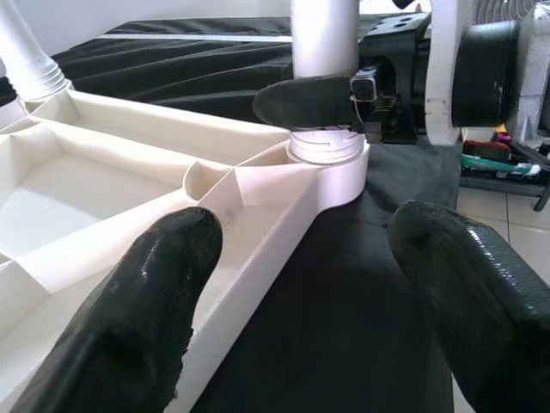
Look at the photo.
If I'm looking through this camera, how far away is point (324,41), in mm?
185 mm
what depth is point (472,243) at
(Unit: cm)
6.9 cm
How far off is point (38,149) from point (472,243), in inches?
13.7 in
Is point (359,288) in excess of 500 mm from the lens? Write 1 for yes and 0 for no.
0
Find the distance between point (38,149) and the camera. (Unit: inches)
12.0 in
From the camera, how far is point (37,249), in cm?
19.9 cm
